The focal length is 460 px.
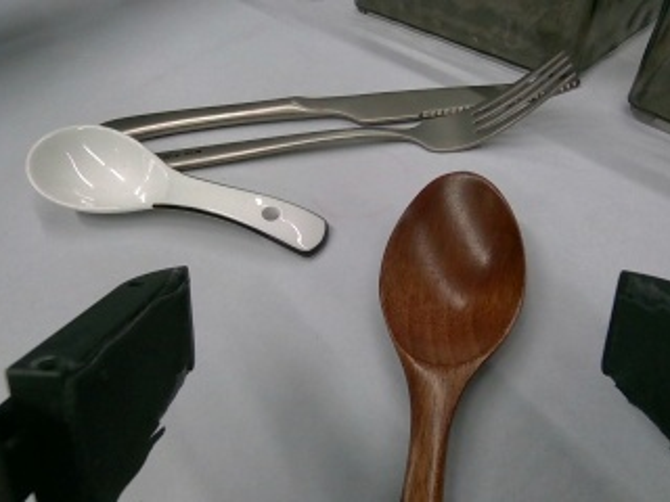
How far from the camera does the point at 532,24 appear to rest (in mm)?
189

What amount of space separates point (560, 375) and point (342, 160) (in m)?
0.116

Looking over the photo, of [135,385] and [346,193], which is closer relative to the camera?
[135,385]

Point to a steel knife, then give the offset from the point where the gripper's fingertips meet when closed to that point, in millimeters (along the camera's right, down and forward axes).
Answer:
(327,105), offset (-16, -73, 97)

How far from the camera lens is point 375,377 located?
12.7 centimetres

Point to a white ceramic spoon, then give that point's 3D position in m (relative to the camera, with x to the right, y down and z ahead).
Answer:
[107, 174], at (-0.094, -0.032, 0.192)

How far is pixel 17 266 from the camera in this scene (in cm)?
18.5

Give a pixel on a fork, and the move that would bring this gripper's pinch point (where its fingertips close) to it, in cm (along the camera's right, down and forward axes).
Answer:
[432, 130], offset (2.7, -5.6, 7.5)

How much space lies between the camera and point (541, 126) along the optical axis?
18.1 centimetres

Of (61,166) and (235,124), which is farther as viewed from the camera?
(235,124)

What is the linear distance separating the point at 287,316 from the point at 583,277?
3.60 inches

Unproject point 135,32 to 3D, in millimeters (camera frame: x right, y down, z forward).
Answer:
(-138, -152, 318)

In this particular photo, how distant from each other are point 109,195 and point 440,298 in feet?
0.453

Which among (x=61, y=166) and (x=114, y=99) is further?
(x=114, y=99)

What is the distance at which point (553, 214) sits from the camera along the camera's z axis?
151mm

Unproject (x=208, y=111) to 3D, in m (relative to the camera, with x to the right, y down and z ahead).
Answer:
(-0.061, -0.068, 0.223)

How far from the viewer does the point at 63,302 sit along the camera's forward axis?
0.551 ft

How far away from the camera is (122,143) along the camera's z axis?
198 mm

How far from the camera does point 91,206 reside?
0.183 meters

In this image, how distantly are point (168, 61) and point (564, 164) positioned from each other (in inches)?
9.19
